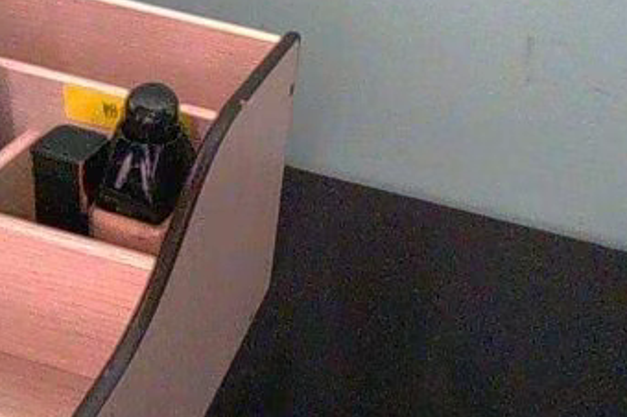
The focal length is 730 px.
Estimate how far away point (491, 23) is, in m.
0.398
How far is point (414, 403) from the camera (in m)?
0.329
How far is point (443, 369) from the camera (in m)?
0.349
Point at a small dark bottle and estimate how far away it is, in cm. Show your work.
Pixel: (150, 155)
Opposite edges: (126, 215), (174, 93)
Apparent size = √((174 − 126)² + (215 − 93)²) = 131 px
Real size ≈ 4.2 cm
Depth = focal length × real size ÷ apparent size = 730 × 4.2 ÷ 131 = 23.4 cm
